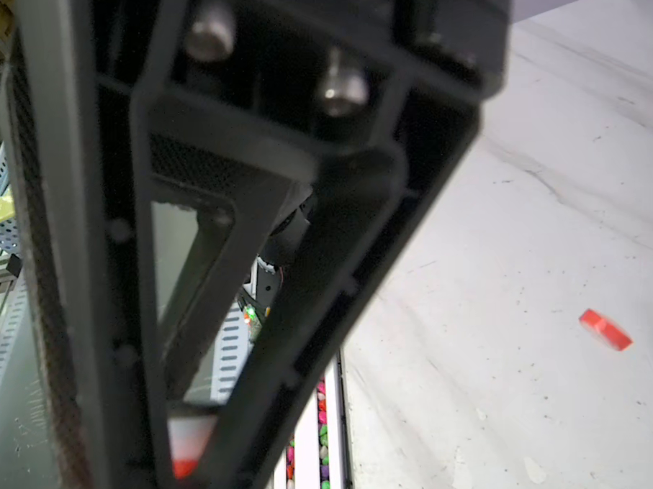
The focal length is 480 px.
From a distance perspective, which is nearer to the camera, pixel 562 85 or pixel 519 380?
pixel 519 380

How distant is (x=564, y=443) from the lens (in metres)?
0.42

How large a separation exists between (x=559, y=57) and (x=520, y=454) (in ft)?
1.34

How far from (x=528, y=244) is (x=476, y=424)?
16.4 centimetres

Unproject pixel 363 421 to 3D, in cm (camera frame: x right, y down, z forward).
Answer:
(2.6, 14.4, 45.3)

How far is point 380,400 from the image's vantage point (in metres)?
0.46

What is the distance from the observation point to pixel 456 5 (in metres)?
0.07

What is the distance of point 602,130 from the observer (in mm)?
559

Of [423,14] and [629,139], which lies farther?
[629,139]

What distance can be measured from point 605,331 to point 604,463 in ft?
0.31

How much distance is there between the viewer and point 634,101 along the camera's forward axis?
0.57m

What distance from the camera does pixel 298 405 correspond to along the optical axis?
0.08m

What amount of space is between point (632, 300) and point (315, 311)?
0.45m

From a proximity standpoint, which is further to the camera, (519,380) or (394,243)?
(519,380)

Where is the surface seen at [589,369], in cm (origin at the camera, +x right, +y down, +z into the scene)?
(18.5, 8.8, 44.1)

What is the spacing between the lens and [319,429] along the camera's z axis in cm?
46.0

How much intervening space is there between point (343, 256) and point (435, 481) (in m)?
0.39

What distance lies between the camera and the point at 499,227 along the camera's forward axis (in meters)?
0.53

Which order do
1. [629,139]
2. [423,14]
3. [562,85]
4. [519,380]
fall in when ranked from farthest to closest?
[562,85] → [629,139] → [519,380] → [423,14]

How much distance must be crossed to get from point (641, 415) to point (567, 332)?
67 mm

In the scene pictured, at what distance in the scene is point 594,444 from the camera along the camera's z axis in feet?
1.35

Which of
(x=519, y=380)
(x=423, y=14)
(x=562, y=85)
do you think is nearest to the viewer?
(x=423, y=14)

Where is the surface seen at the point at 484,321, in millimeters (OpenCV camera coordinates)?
(125, 62, 479)
